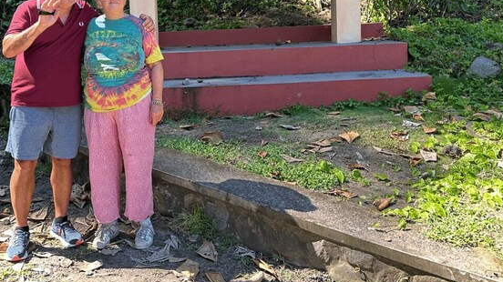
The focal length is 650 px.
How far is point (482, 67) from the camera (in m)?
6.48
